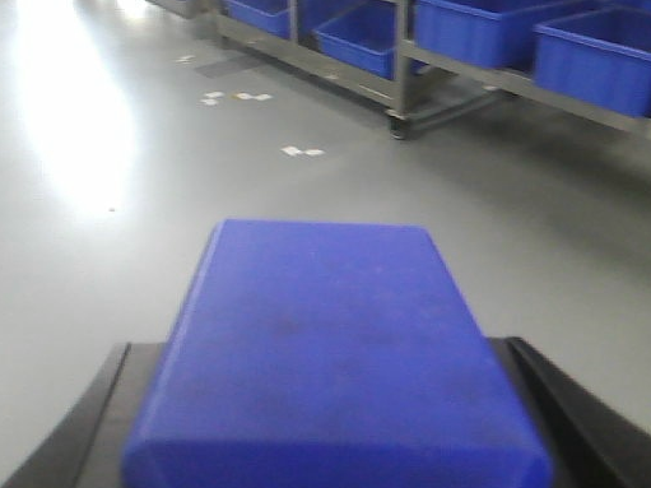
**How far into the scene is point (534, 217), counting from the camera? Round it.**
1.9 meters

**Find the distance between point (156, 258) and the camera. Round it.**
1.8 meters

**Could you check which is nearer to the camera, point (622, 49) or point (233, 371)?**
Point (233, 371)

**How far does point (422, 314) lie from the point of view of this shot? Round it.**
0.1 meters

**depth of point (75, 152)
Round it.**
2.3 meters

